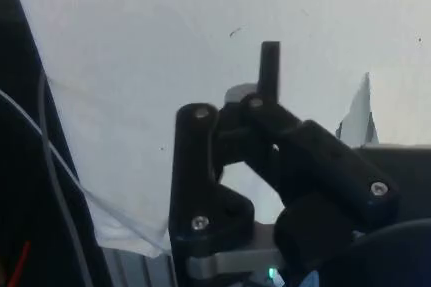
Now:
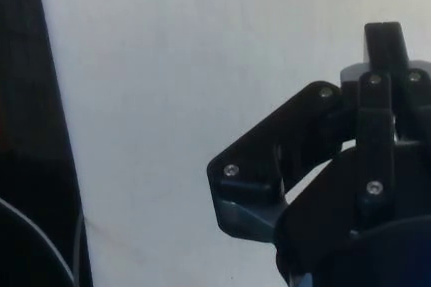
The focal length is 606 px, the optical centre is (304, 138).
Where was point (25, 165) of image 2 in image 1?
out of view
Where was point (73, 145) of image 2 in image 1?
[25, 13]
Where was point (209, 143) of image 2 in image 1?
[163, 7]
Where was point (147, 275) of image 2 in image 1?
[118, 136]
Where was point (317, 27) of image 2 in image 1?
out of view
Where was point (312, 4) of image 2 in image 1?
out of view
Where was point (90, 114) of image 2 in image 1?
out of view
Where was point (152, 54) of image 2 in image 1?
out of view
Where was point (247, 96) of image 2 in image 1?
out of view
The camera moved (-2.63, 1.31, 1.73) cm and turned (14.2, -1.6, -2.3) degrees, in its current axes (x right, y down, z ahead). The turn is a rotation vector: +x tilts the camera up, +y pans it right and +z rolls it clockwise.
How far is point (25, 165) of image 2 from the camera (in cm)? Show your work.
In image 1: out of view, so can't triangulate
Depth ~ 166.3 cm
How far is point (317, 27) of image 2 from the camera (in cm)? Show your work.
In image 1: out of view, so can't triangulate
Depth ~ 55.7 cm
